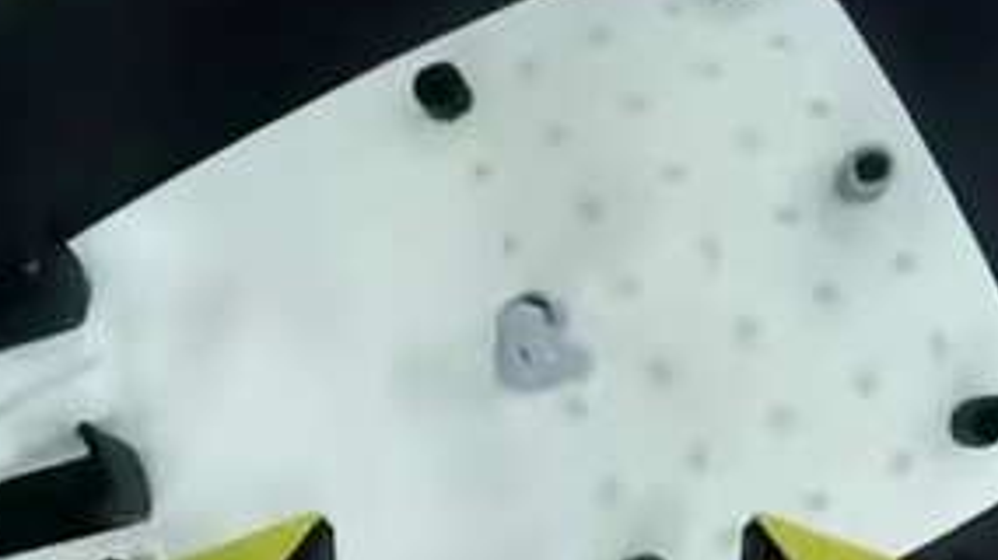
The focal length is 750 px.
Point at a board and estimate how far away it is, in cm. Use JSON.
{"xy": [376, 253], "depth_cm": 17.5}
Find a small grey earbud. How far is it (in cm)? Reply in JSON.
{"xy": [537, 344], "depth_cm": 13.6}
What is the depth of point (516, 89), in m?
0.179
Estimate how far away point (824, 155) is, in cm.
16.5
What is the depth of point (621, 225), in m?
0.168
